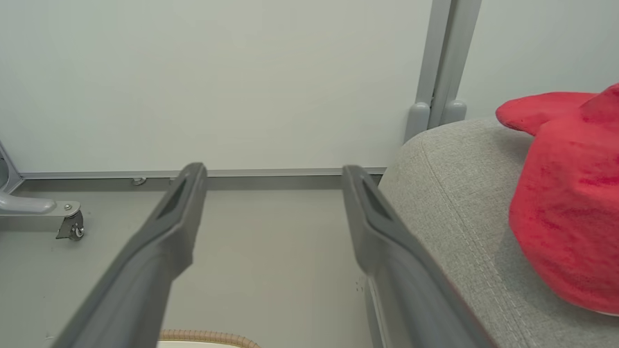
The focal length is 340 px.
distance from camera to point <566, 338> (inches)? roughly 8.5 in
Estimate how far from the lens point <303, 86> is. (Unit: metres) roughly 0.704 m
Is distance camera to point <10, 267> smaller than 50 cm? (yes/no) no
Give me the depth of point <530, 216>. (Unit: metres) roughly 0.229 m
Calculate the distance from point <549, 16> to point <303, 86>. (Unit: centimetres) roughly 44.4 cm
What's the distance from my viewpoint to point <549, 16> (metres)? roughly 0.646 m
